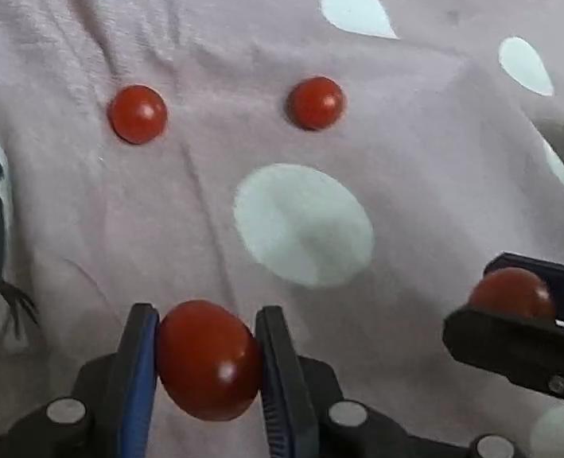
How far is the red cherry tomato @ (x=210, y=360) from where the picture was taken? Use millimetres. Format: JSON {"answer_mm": 102}
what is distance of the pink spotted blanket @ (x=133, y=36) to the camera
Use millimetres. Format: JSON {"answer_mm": 220}
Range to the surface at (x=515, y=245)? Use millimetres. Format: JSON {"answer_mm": 256}
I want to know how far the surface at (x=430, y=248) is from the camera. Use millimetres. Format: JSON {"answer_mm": 243}
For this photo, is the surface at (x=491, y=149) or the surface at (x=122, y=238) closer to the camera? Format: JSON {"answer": "surface at (x=122, y=238)"}
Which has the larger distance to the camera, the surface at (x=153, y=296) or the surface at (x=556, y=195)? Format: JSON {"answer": "surface at (x=556, y=195)"}
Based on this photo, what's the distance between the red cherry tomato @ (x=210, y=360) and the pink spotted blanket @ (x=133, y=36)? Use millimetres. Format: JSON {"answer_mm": 181}
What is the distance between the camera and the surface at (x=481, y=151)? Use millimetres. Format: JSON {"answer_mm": 283}
